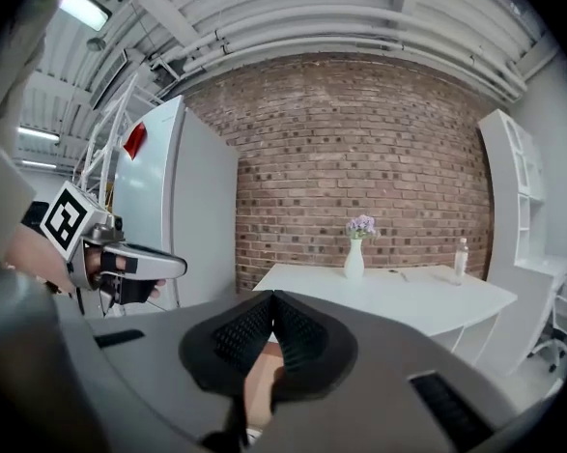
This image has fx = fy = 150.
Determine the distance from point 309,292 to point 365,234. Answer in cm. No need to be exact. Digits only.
39
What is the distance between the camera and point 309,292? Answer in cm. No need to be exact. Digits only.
58
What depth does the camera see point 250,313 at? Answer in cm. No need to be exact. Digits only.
8
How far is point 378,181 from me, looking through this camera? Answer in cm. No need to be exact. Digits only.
80
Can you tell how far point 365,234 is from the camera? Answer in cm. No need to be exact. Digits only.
67
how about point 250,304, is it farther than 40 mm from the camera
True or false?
true
